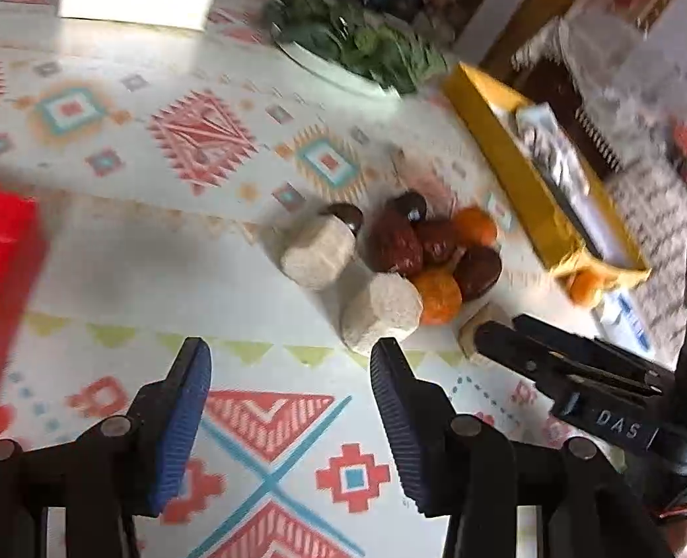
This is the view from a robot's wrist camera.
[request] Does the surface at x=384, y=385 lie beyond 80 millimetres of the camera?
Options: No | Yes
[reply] Yes
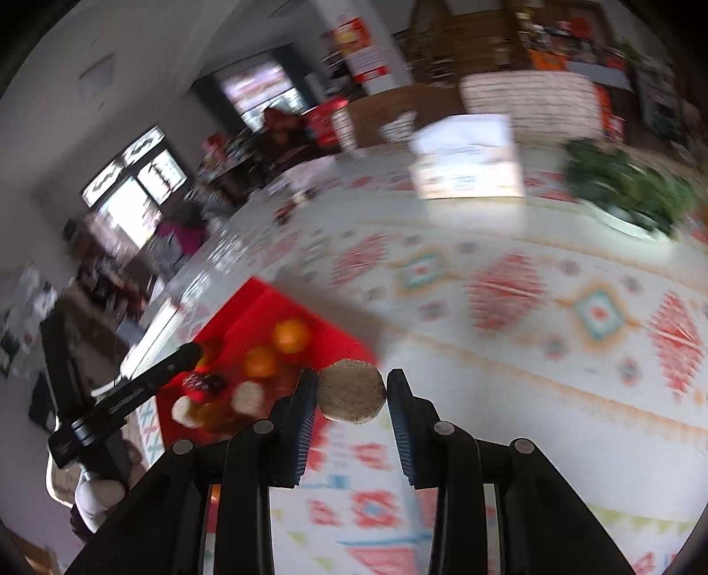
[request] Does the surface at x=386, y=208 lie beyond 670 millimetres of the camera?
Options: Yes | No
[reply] No
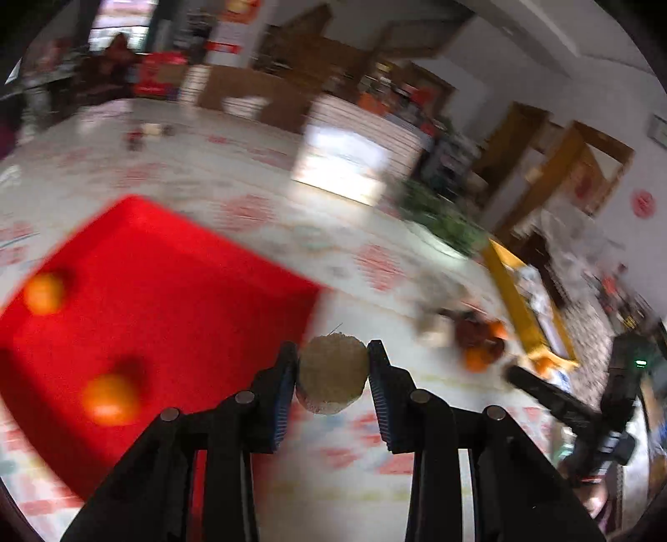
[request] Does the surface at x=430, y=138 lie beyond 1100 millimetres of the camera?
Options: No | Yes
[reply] Yes
